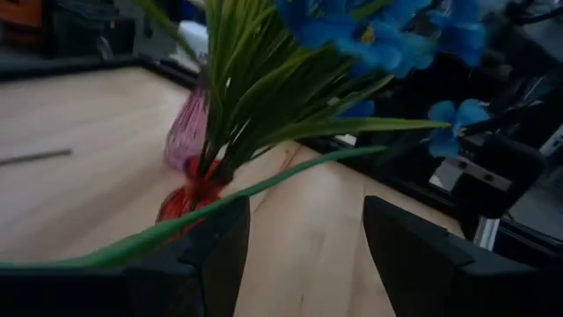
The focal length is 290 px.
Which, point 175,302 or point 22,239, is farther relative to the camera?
point 22,239

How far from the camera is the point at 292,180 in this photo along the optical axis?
0.451 metres

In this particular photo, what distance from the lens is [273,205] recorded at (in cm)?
38.1

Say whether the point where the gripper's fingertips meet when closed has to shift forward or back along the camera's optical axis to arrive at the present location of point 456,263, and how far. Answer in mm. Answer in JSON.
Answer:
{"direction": "back", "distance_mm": 50}

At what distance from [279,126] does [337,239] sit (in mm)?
253

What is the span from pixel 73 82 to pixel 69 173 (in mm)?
241

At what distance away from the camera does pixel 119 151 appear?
1.171 feet

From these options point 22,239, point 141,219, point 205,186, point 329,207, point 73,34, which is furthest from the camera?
point 73,34

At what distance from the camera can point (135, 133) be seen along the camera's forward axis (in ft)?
1.317

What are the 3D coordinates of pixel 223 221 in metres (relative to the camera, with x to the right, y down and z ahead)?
(-0.017, 0.017, 0.081)

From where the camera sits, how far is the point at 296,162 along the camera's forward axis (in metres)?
0.507

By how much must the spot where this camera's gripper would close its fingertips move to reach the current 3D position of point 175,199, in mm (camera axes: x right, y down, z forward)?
(-94, 11, 110)

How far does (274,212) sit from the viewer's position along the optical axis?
0.370m

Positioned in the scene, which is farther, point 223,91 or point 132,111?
point 132,111

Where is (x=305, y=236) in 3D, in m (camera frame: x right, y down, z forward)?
(0.027, 0.094, 0.354)

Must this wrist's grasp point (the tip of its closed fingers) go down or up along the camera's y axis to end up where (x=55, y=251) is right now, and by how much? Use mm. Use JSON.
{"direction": "down", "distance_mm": 54}

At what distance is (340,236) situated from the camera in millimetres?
379

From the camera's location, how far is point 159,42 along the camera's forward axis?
10.905 feet

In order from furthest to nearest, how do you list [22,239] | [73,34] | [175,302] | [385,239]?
[73,34] → [22,239] → [385,239] → [175,302]

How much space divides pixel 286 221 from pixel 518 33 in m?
0.298

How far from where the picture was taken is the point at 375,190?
52.6 cm

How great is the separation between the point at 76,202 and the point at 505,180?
37.5 centimetres

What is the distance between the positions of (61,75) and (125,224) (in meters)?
0.346

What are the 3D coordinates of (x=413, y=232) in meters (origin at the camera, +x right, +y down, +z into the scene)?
(0.034, 0.019, 0.075)

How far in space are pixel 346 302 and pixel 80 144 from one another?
1.164 ft

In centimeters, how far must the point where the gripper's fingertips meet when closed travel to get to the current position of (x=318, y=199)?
33.1

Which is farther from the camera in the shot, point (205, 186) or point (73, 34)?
point (73, 34)
